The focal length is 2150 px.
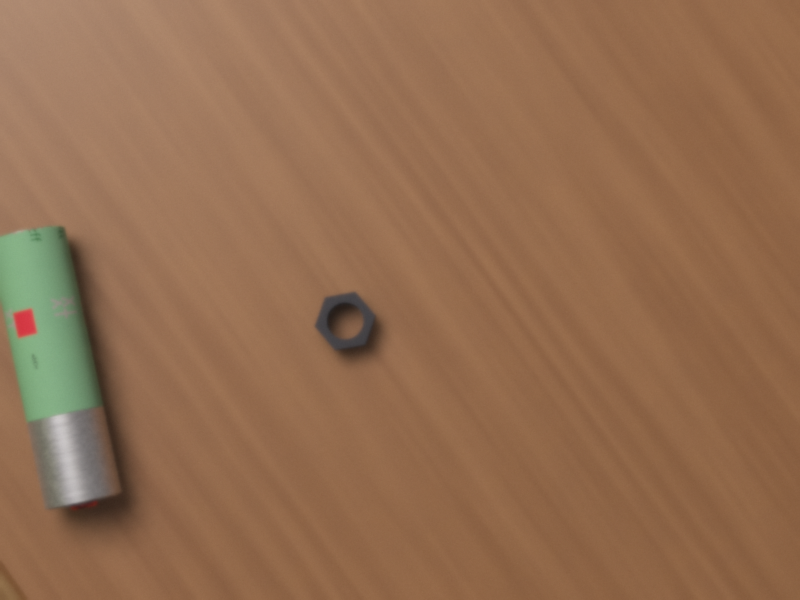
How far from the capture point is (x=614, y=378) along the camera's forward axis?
51.6cm

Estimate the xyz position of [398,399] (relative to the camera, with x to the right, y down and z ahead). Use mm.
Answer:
(0, 24, 516)

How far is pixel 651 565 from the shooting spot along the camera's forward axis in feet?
1.686

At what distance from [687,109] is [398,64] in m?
0.071

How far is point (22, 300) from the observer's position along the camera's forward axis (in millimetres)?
500

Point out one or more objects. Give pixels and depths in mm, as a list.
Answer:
- nut [336,302]: 510 mm

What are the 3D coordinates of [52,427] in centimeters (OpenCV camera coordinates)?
(-8.1, 3.0, 49.8)

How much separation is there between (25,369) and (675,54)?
0.567ft

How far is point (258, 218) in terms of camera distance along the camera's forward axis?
518 mm

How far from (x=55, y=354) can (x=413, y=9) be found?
12.0cm

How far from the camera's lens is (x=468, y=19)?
0.520 metres

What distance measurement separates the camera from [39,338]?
0.499m

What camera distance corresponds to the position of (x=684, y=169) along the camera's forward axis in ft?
1.701

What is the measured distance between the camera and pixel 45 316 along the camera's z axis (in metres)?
0.499
